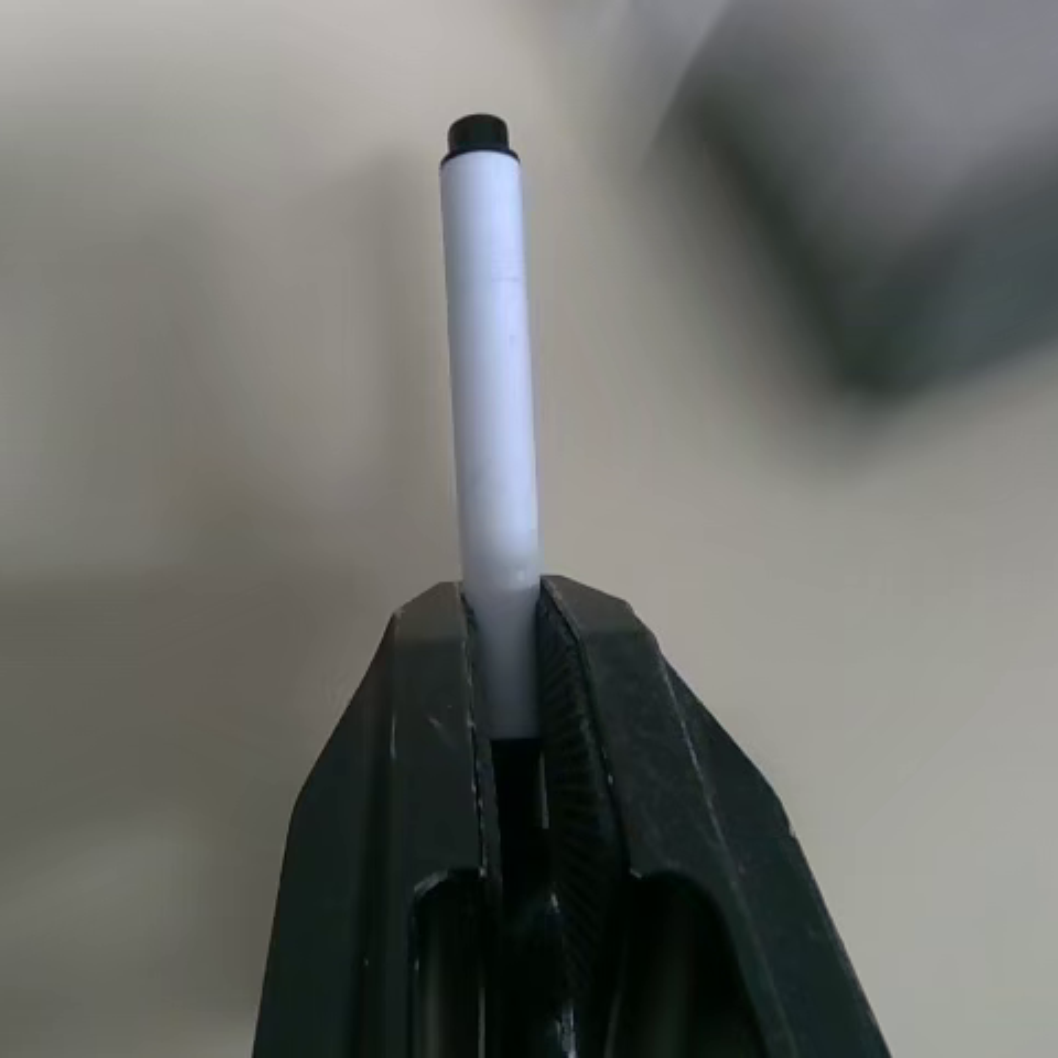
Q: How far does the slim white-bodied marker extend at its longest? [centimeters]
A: 6 cm
